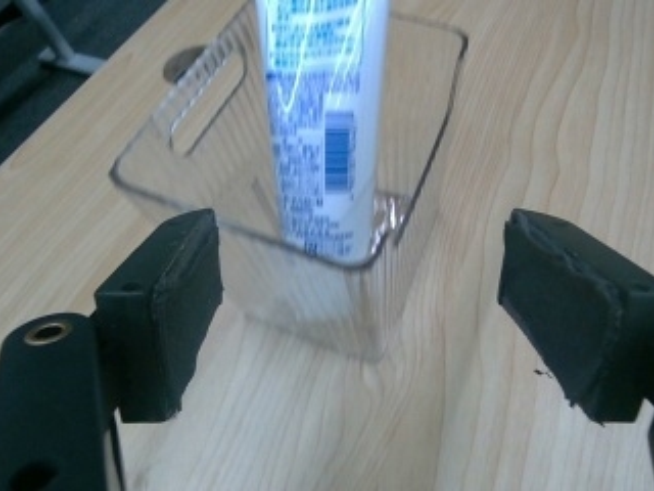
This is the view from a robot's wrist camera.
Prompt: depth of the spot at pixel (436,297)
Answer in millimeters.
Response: 225 millimeters

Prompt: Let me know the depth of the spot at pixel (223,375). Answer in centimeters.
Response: 22.1 centimeters

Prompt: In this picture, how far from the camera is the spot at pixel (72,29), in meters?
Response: 1.660 meters

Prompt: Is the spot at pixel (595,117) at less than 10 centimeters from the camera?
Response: no

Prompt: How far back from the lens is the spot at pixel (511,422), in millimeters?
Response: 190 millimeters

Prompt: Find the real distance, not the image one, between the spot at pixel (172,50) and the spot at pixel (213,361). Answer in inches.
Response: 11.2 inches

